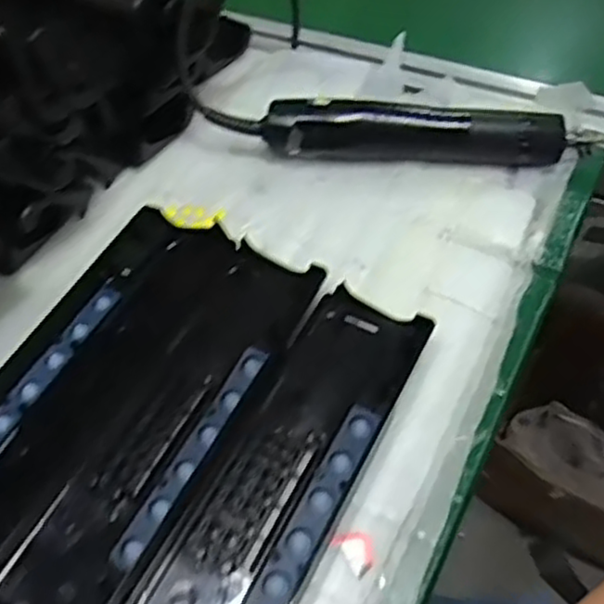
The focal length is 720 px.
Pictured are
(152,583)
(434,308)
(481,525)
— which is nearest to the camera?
(152,583)

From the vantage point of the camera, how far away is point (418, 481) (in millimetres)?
361

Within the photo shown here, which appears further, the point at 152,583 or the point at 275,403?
the point at 275,403

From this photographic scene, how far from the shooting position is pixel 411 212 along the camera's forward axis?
0.466 metres

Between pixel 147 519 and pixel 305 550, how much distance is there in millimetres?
78

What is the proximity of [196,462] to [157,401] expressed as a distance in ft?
0.146

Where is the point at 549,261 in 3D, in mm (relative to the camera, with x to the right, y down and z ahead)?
(151, -25, 435)

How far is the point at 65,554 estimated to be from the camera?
0.350 meters

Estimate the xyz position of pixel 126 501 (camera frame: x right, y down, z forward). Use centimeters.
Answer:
(-8.6, 9.8, 36.1)

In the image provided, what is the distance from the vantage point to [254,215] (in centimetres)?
47.4

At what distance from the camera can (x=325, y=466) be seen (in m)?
0.360

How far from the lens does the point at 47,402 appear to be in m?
0.396

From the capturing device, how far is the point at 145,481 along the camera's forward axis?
1.197 ft

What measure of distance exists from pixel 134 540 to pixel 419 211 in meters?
0.261

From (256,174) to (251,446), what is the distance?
0.205 m

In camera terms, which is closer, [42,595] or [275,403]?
[42,595]

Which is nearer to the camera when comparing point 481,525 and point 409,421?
point 409,421

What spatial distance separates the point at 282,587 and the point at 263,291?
6.49 inches

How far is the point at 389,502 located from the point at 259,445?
0.232 feet

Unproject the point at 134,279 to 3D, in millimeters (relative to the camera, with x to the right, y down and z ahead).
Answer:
(-101, -14, 440)

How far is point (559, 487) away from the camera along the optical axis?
92.2 cm

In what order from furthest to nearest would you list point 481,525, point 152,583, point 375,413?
1. point 481,525
2. point 375,413
3. point 152,583

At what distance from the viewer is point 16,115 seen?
389 mm
